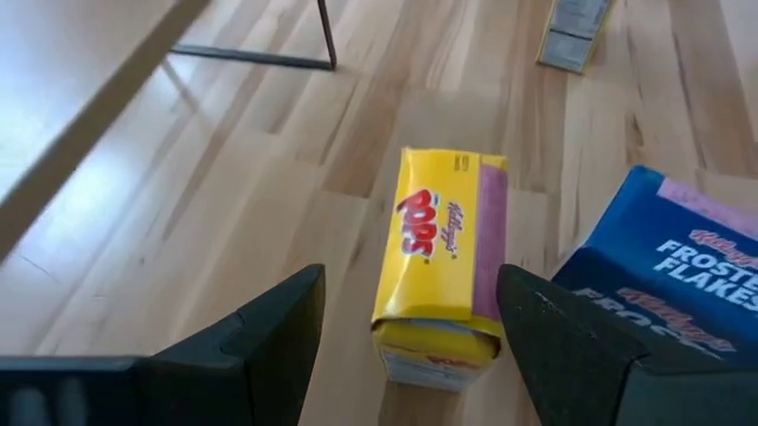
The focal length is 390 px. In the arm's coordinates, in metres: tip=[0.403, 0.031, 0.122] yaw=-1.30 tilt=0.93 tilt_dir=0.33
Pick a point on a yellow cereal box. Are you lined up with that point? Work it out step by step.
Yellow cereal box: pixel (441, 260)
Where the gripper would land if it went straight down: (417, 290)
Offset right in the image ≈ 0.008 m
Offset up in the image ≈ 0.009 m
Image right, in the arm's axes = (cos(yaw), sin(yaw)) = (cos(-1.30), sin(-1.30)) = (0.267, -0.964)
Image up, in the arm's axes = (-sin(yaw), cos(yaw)) = (0.964, 0.267)
Move = offset right * image right + offset up * image up = 0.008 * (0.267, -0.964) + 0.009 * (0.964, 0.267) = (0.011, -0.005) m
Target = tip + move = (0.403, 0.031) + (0.011, -0.005) = (0.414, 0.026) m
Length of the move = sqrt(0.011^2 + (-0.005)^2) = 0.012 m
Lined up (within 0.02 m)? 0.012 < 0.02, so yes
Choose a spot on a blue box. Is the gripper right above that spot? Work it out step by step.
Blue box: pixel (663, 284)
Where the gripper would land if it went straight down: (417, 290)
Offset right in the image ≈ 0.074 m
Offset up in the image ≈ 0.001 m
Image right, in the arm's axes = (cos(yaw), sin(yaw)) = (cos(-1.30), sin(-1.30)) = (0.267, -0.964)
Image up, in the arm's axes = (-sin(yaw), cos(yaw)) = (0.964, 0.267)
Move = offset right * image right + offset up * image up = 0.074 * (0.267, -0.964) + 0.001 * (0.964, 0.267) = (0.021, -0.071) m
Target = tip + move = (0.403, 0.031) + (0.021, -0.071) = (0.424, -0.040) m
Length of the move = sqrt(0.021^2 + (-0.071)^2) = 0.074 m
Lined up (within 0.02 m)? 0.074 >= 0.02, so no
